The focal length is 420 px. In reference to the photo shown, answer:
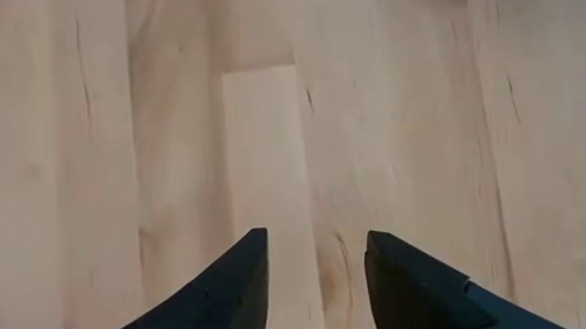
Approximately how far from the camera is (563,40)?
0.697 feet

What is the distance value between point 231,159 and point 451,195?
11.1cm

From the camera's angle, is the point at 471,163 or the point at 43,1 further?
the point at 43,1

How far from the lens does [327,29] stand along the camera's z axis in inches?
8.76

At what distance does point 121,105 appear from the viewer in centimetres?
22.5

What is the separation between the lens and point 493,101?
0.211 metres

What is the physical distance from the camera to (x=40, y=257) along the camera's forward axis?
0.217 metres

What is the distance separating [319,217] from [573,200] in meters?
0.122

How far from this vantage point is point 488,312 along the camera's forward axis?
2.49 inches

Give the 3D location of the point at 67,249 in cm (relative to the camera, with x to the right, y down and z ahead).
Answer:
(-11.9, 4.5, 21.6)

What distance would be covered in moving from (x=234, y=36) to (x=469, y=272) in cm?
17.0

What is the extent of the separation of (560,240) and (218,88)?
0.185m

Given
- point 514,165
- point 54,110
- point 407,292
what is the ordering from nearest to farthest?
point 407,292, point 514,165, point 54,110

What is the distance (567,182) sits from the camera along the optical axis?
0.203 metres

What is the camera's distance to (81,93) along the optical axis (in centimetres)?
22.8

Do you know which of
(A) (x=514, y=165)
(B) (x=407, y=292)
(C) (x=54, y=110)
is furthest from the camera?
(C) (x=54, y=110)

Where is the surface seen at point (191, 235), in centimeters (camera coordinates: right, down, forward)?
(-5.2, 3.6, 21.3)

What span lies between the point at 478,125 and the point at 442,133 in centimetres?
1.8

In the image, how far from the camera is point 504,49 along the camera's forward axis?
8.43 inches

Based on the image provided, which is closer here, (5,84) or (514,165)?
(514,165)

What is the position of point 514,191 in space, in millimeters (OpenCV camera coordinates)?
(108, 13, 204)

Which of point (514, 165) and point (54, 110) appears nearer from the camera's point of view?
point (514, 165)

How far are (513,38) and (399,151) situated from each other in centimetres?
8.2
